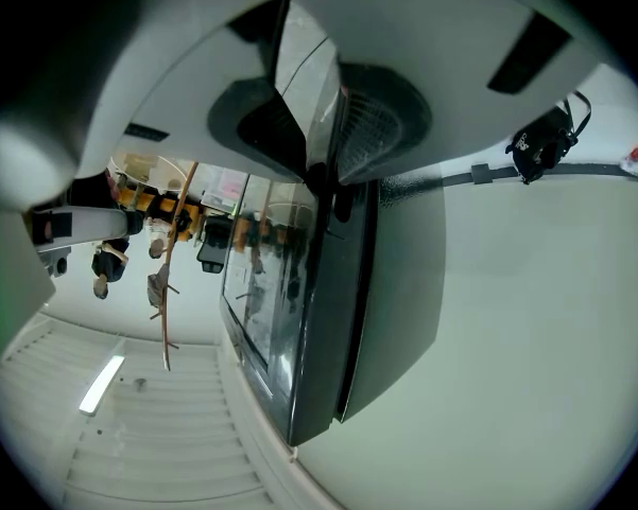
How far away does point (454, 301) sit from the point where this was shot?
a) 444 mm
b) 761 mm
a
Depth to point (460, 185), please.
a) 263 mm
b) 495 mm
b
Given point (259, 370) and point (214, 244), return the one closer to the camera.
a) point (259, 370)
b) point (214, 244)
a
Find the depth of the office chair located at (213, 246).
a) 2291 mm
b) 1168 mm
a
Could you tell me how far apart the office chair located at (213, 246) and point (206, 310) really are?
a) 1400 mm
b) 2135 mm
a
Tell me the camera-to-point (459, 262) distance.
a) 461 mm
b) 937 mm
a
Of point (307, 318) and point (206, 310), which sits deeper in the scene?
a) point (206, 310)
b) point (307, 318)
a
